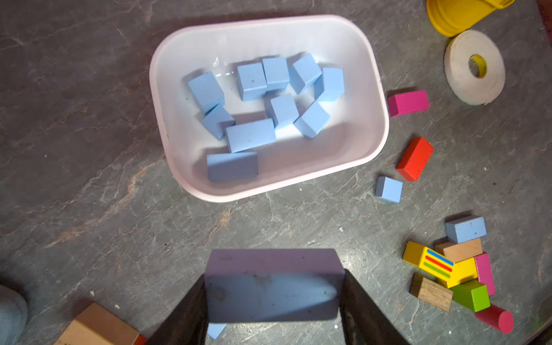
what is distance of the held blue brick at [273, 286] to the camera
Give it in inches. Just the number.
3.3
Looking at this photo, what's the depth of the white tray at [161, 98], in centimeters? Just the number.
18.5
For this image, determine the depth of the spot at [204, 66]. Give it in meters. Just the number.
0.227
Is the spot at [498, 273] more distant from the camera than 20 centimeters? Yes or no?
yes
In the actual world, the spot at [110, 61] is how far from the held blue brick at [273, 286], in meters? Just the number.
0.298
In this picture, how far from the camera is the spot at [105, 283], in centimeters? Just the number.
21.5
